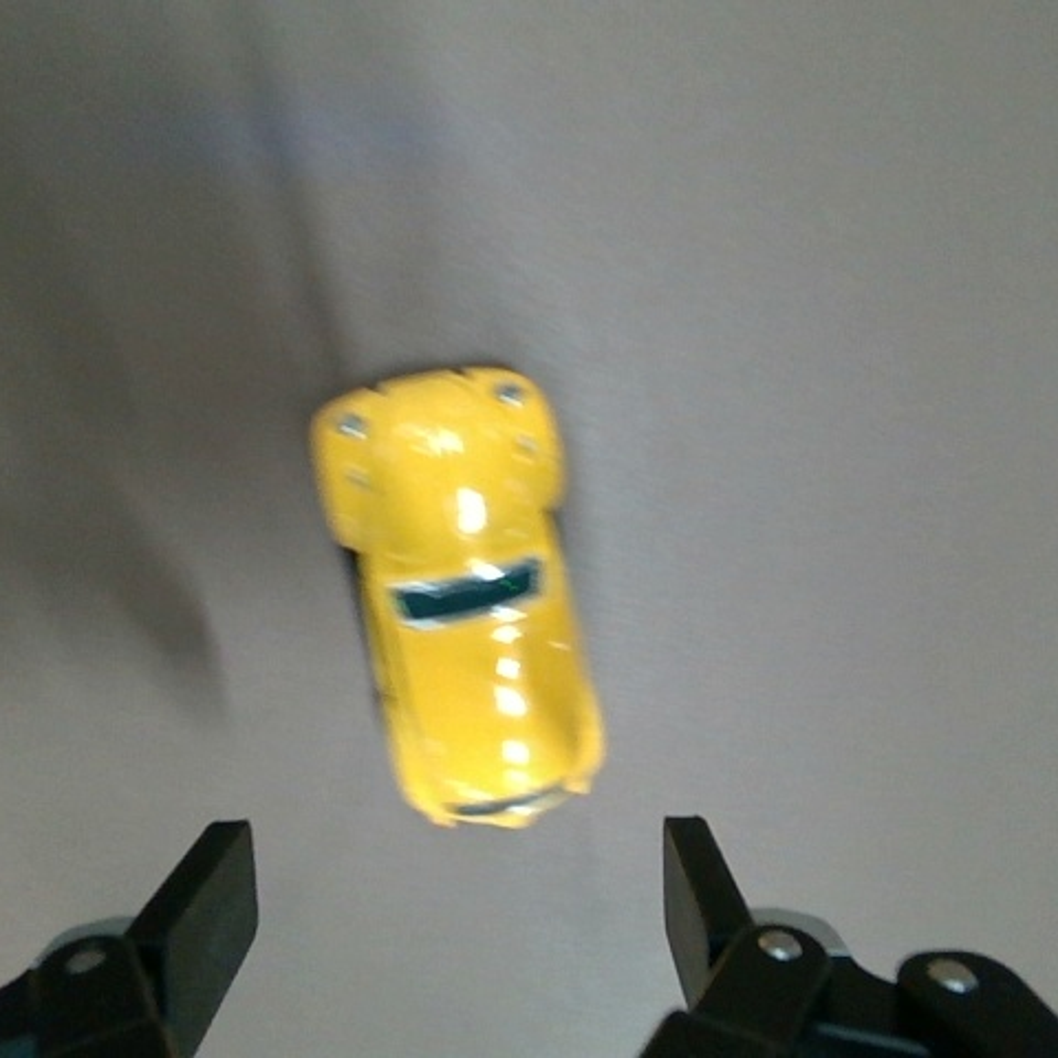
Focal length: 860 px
open gripper how much for the yellow beetle car? -> 4.1 cm
Length of the yellow beetle car? -> 9.5 cm
how far away is the yellow beetle car from the camera in this shot -> 16.0 cm
